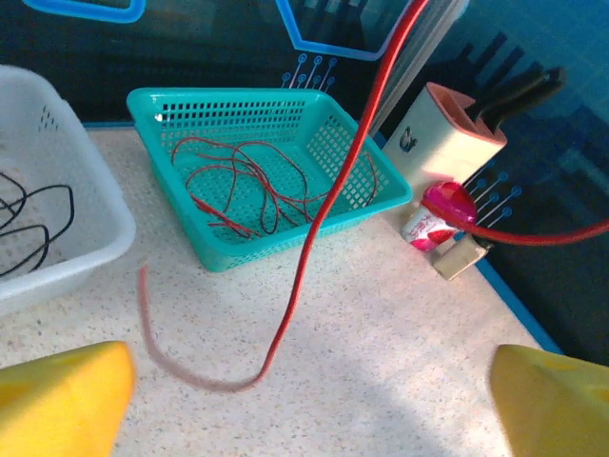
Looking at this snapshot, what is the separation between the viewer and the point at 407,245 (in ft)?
2.158

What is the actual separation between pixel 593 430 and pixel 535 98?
589 millimetres

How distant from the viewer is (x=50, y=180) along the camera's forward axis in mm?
403

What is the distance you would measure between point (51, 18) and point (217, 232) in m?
0.312

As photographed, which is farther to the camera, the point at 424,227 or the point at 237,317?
the point at 424,227

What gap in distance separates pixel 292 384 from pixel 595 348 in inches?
21.90

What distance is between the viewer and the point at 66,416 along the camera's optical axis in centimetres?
7.1

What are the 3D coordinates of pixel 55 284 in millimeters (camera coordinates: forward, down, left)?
(330, 51, 224)

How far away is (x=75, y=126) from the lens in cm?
37.6

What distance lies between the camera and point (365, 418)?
42.6 centimetres

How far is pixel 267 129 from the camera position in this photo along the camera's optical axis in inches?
24.69

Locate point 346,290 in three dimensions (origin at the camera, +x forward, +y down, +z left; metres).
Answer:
(0.533, 0.090, -0.061)

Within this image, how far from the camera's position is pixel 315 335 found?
1.534ft

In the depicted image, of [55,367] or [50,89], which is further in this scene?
[50,89]

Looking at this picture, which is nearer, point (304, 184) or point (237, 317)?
point (237, 317)

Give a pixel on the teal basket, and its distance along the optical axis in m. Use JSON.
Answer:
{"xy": [285, 105], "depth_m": 0.614}

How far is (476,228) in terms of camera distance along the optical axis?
0.585m

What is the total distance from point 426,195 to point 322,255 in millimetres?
199
